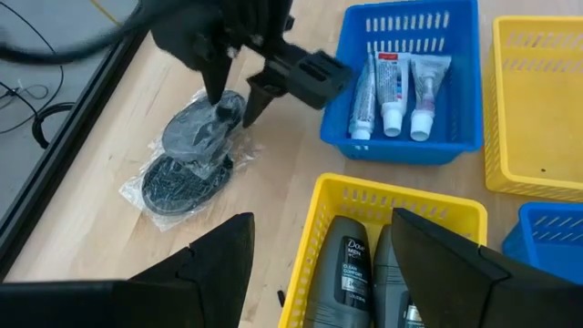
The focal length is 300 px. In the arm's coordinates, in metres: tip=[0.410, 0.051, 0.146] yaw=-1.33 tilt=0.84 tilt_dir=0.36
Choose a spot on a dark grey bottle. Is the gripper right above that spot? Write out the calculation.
Dark grey bottle: at (339, 306)
Going straight down, the gripper lands at: (329, 266)
Offset right in the image ≈ 0.005 m
Offset up in the image ≈ -0.026 m
Image right, in the arm's axes = (cos(yaw), sin(yaw)) = (cos(-1.33), sin(-1.33)) = (0.238, -0.971)
Image up, in the arm's axes = (-sin(yaw), cos(yaw)) = (0.971, 0.238)
Move = offset right × image right + offset up × image up = 0.005 × (0.238, -0.971) + (-0.026) × (0.971, 0.238) = (-0.024, -0.011) m
Goal = tip + move = (0.410, 0.051) + (-0.024, -0.011) = (0.386, 0.040) m
Distance to move = √((-0.024)² + (-0.011)²) = 0.026 m
Lined up (within 0.02 m)? 0.026 ≥ 0.02, so no
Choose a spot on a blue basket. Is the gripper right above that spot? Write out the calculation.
Blue basket: at (430, 26)
Going straight down, the gripper lands at: (329, 266)
Offset right in the image ≈ 0.108 m
Offset up in the image ≈ 0.218 m
Image right, in the arm's axes = (cos(yaw), sin(yaw)) = (cos(-1.33), sin(-1.33)) = (0.238, -0.971)
Image up, in the arm's axes = (-sin(yaw), cos(yaw)) = (0.971, 0.238)
Move = offset right × image right + offset up × image up = 0.108 × (0.238, -0.971) + 0.218 × (0.971, 0.238) = (0.237, -0.053) m
Goal = tip + move = (0.410, 0.051) + (0.237, -0.053) = (0.647, -0.002) m
Distance to move = √(0.237² + (-0.053)²) = 0.243 m
Lined up (within 0.02 m)? 0.243 ≥ 0.02, so no
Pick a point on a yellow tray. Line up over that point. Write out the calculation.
Yellow tray: at (361, 199)
Going straight down, the gripper lands at: (329, 266)
Offset right in the image ≈ 0.026 m
Offset up in the image ≈ 0.048 m
Image right, in the arm's axes = (cos(yaw), sin(yaw)) = (cos(-1.33), sin(-1.33)) = (0.238, -0.971)
Image up, in the arm's axes = (-sin(yaw), cos(yaw)) = (0.971, 0.238)
Move = offset right × image right + offset up × image up = 0.026 × (0.238, -0.971) + 0.048 × (0.971, 0.238) = (0.053, -0.014) m
Goal = tip + move = (0.410, 0.051) + (0.053, -0.014) = (0.463, 0.037) m
Distance to move = √(0.053² + (-0.014)²) = 0.055 m
Lined up to begin with (within 0.02 m)? 0.055 ≥ 0.02, so no
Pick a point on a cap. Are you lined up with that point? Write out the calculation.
Cap: at (422, 118)
Going straight down, the gripper lands at: (329, 266)
Offset right in the image ≈ 0.088 m
Offset up in the image ≈ 0.126 m
Image right, in the arm's axes = (cos(yaw), sin(yaw)) = (cos(-1.33), sin(-1.33)) = (0.238, -0.971)
Image up, in the arm's axes = (-sin(yaw), cos(yaw)) = (0.971, 0.238)
Move = offset right × image right + offset up × image up = 0.088 × (0.238, -0.971) + 0.126 × (0.971, 0.238) = (0.143, -0.055) m
Goal = tip + move = (0.410, 0.051) + (0.143, -0.055) = (0.553, -0.004) m
Distance to move = √(0.143² + (-0.055)²) = 0.153 m
Lined up (within 0.02 m)? 0.153 ≥ 0.02, so no
